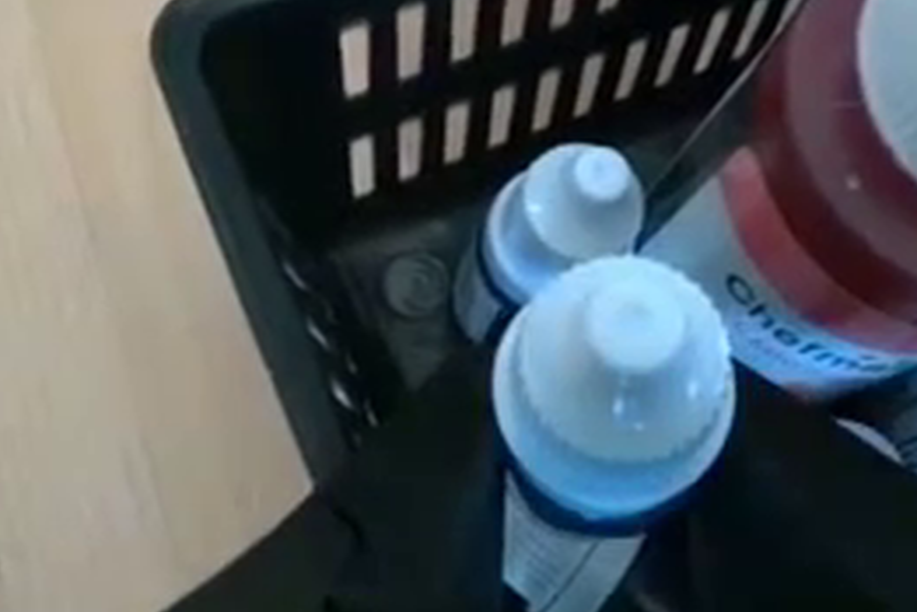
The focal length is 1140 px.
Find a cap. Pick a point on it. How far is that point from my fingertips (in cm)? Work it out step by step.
Where the fingertips would meet: at (603, 404), depth ≈ 10.9 cm
Cap: at (614, 368), depth ≈ 7.7 cm
Ahead = object depth − fingertip depth = 7.7 − 10.9 = -3.2 cm
Right of the fingertips ≈ -0.2 cm
Down from the fingertips ≈ -0.8 cm
Straight-line distance = √(ahead² + right² + down²) = √((-3.2)² + (-0.2)² + (-0.8)²) = 3.3 cm
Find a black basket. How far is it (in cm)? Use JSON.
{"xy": [558, 12], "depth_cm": 14.9}
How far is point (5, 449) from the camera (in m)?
0.149
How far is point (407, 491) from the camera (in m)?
0.075
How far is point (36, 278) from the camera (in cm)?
15.8
